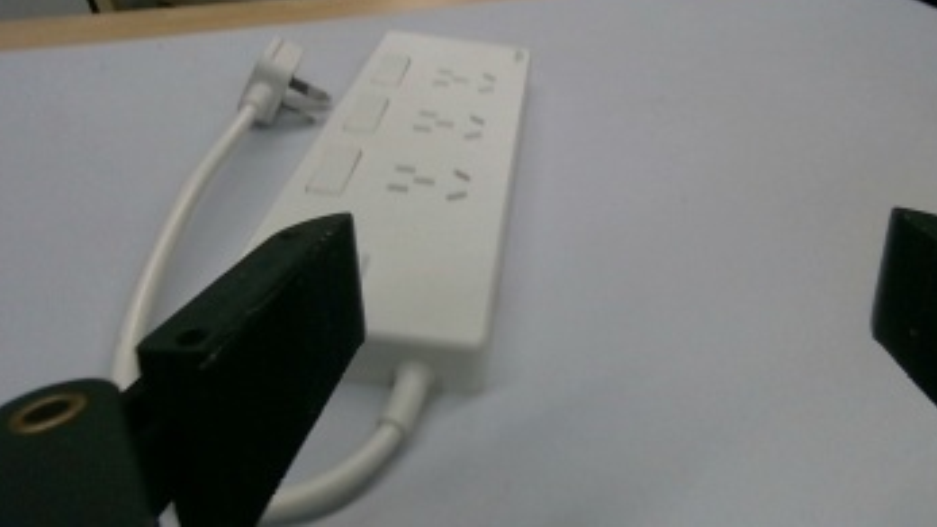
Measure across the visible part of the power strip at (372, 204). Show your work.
Actual size ≈ 8.6 cm
Edge pixels: (281, 191), (503, 223)
Size in pixels = √((503 − 281)² + (223 − 191)²) = 224 px
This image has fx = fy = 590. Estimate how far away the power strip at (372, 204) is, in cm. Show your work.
Depth = focal length × actual size ÷ size in pixels = 590 × 8.6 ÷ 224 = 22.7 cm
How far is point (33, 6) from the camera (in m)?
1.110
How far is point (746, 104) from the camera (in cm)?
38.1
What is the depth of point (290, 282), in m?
0.076
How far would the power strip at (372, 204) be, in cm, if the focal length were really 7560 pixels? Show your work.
Depth = focal length × actual size ÷ size in pixels = 7560 × 8.6 ÷ 224 = 290.2 cm
